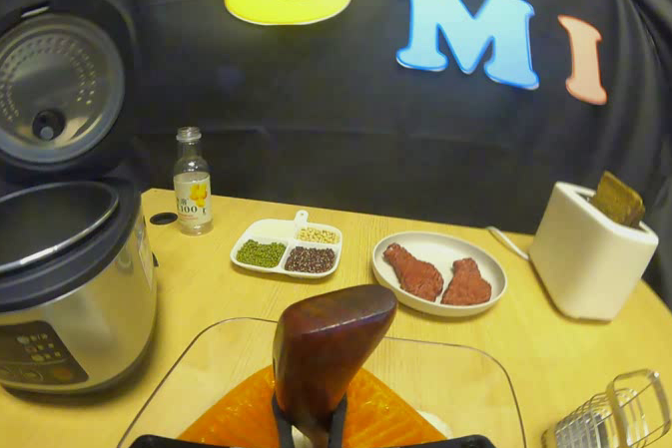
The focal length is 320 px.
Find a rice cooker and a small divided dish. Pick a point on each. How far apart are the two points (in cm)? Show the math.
Rice cooker: pixel (72, 319), depth ≈ 15.6 cm
Small divided dish: pixel (272, 229), depth ≈ 54.9 cm
Difference across the image ≈ 11.1 cm
Depth difference = 54.9 − 15.6 = 39.3 cm
Total distance = √(difference across the image² + depth difference²) = √(11.1² + 39.3²) = 40.8 cm
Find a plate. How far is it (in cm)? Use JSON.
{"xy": [435, 247], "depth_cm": 50.9}
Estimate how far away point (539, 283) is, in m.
0.424
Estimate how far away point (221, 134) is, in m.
0.694
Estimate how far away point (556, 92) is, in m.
0.573
